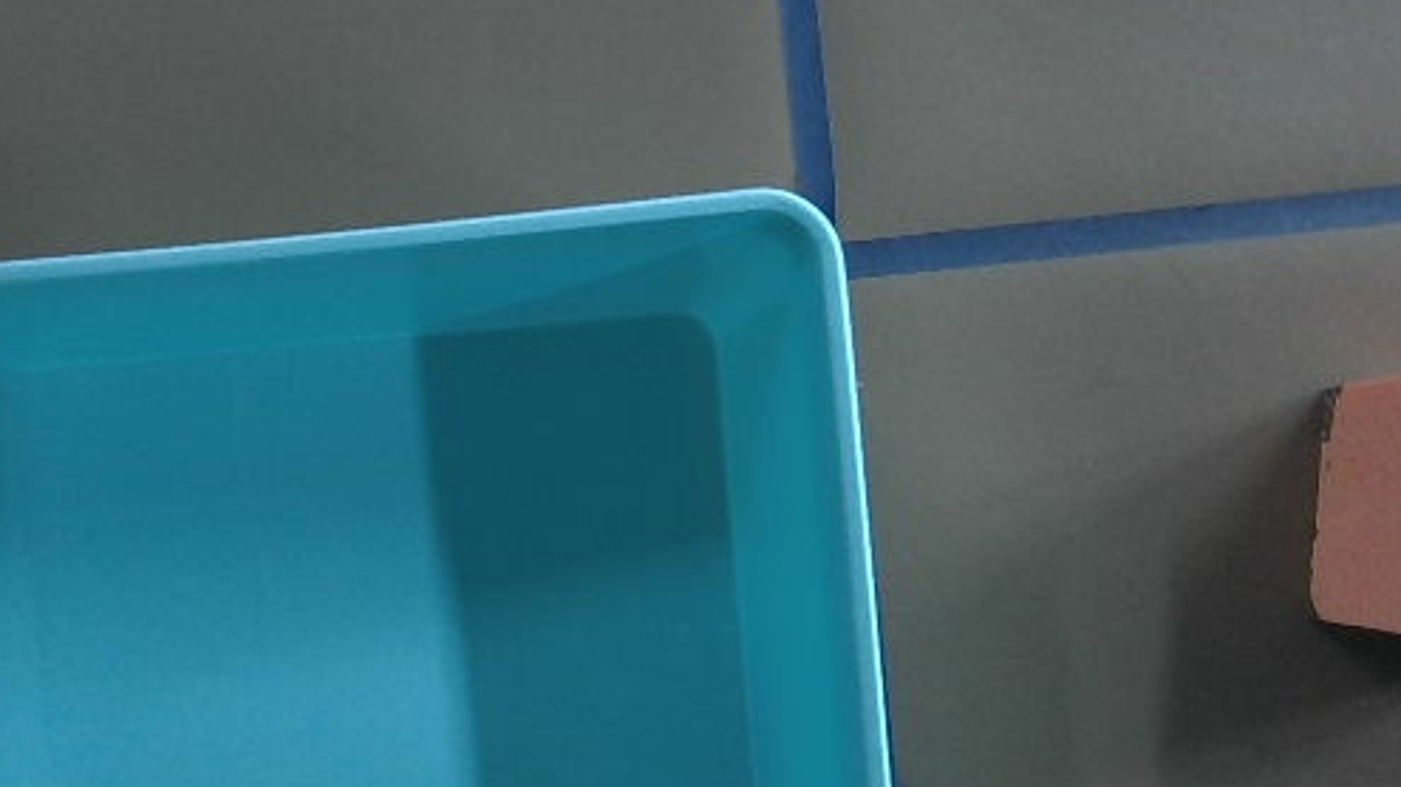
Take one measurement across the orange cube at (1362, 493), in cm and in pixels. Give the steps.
Real size ≈ 6.2 cm
Endpoints: (1362, 380), (1362, 629)
Apparent size = 629 - 380 = 249 px
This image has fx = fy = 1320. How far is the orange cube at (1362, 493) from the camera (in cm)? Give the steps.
Depth = focal length × real size / apparent size = 1320 × 6.2 / 249 = 32.9 cm
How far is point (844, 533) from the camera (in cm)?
24.9
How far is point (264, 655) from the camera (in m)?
0.348
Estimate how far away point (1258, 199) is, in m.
0.344
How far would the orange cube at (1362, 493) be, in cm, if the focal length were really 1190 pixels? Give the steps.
Depth = focal length × real size / apparent size = 1190 × 6.2 / 249 = 29.6 cm
